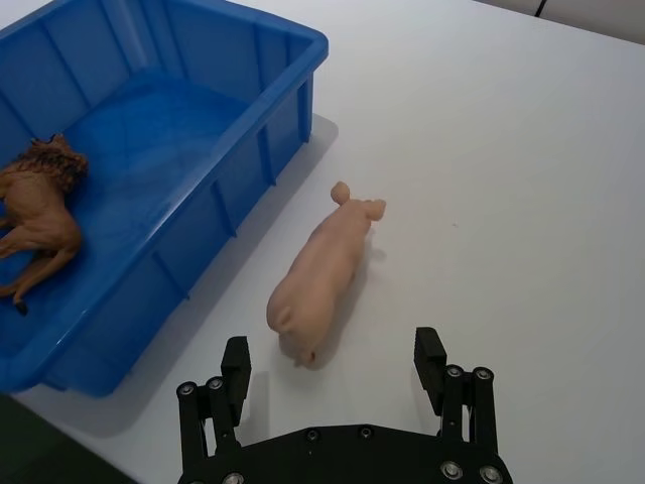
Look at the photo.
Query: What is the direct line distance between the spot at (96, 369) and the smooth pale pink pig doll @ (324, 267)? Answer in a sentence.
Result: The smooth pale pink pig doll @ (324, 267) lies at a distance from the spot at (96, 369) of about 4.4in.
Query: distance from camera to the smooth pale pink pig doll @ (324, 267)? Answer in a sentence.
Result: The z-distance from the camera to the smooth pale pink pig doll @ (324, 267) is 7.3in.
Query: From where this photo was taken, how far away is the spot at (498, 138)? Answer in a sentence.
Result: The depth of the spot at (498, 138) is 11.8in.
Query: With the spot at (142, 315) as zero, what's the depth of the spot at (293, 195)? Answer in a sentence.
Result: The spot at (293, 195) sits deeper in the scene than the spot at (142, 315), by 2.9in.
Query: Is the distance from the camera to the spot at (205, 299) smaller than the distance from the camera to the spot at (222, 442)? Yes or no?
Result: No.
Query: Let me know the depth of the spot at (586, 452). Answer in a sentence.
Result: The spot at (586, 452) appears at a camera distance of 7.3in.
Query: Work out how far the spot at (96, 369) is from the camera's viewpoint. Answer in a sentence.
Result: In camera coordinates, the spot at (96, 369) has a depth of 6.9in.
